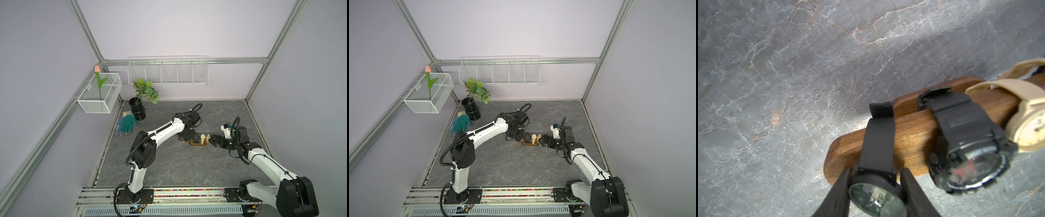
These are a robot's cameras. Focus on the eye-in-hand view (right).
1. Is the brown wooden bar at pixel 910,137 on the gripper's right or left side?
Right for the brown wooden bar at pixel 910,137.
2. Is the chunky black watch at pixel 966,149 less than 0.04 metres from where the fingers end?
no
